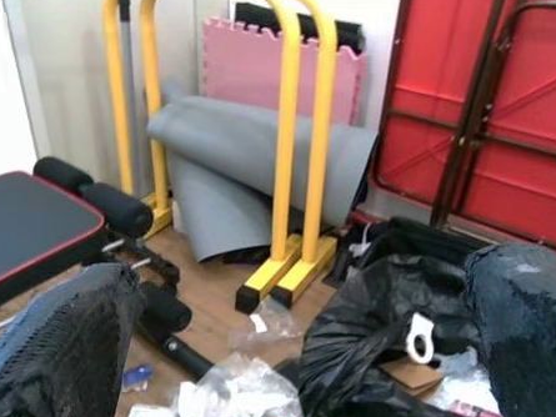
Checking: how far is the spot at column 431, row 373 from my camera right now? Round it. 94 cm
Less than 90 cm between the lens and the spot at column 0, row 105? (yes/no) No
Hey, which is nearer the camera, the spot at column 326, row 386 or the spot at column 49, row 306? The spot at column 49, row 306
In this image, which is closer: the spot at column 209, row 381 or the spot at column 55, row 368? The spot at column 55, row 368
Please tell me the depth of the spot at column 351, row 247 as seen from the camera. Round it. 144 cm
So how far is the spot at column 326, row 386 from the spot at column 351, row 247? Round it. 64 cm
